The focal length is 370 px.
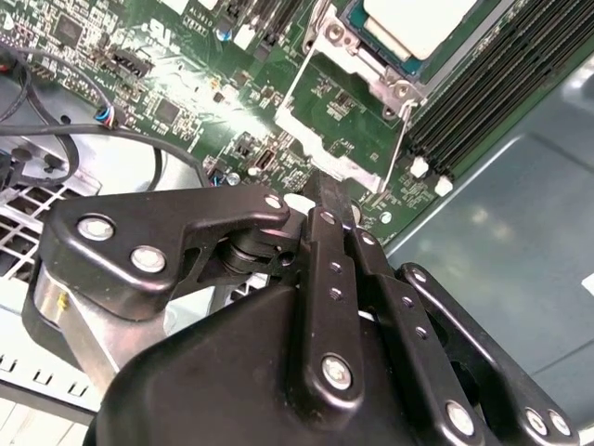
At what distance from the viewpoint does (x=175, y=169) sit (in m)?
0.238

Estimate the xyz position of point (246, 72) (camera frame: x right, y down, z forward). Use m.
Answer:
(-0.026, -0.078, 0.194)

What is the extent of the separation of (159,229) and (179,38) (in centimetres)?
14.5

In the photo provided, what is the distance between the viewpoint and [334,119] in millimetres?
207

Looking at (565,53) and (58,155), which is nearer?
(565,53)

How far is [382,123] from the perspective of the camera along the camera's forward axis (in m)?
0.209

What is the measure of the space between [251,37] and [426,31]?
0.276ft

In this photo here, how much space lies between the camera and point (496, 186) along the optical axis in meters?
0.201

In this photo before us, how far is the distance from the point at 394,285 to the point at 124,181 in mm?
204

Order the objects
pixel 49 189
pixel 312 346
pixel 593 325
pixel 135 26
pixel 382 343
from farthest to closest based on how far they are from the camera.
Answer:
1. pixel 49 189
2. pixel 135 26
3. pixel 593 325
4. pixel 382 343
5. pixel 312 346

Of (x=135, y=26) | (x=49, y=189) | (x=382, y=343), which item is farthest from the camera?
(x=49, y=189)

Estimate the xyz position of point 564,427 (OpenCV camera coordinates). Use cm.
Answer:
(6.2, 4.7, 8.3)

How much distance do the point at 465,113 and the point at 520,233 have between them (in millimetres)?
73

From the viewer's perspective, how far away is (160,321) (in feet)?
0.243

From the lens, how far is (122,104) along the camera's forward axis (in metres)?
0.202

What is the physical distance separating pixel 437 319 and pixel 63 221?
0.324 feet

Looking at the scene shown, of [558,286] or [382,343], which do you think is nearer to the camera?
[382,343]

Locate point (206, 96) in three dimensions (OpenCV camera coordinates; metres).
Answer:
(-0.048, -0.068, 0.200)

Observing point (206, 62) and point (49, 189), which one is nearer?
point (206, 62)

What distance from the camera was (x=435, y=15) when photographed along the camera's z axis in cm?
17.2

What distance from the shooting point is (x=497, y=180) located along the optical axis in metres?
0.202

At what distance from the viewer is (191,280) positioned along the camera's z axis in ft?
0.319

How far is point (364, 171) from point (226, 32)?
109mm
